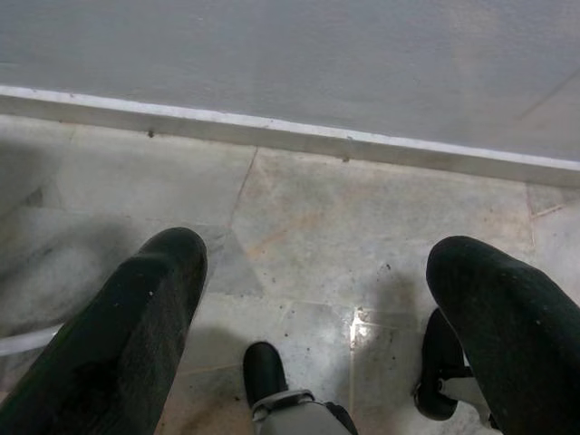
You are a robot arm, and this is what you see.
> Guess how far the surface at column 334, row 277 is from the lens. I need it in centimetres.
69.0 centimetres
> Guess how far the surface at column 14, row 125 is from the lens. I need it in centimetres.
72.7 centimetres
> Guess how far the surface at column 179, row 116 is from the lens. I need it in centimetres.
66.2 centimetres
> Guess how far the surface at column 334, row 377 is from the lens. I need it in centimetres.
65.2 centimetres
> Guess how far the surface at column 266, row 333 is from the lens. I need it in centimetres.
66.6 centimetres
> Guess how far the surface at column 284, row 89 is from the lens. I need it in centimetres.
55.2 centimetres
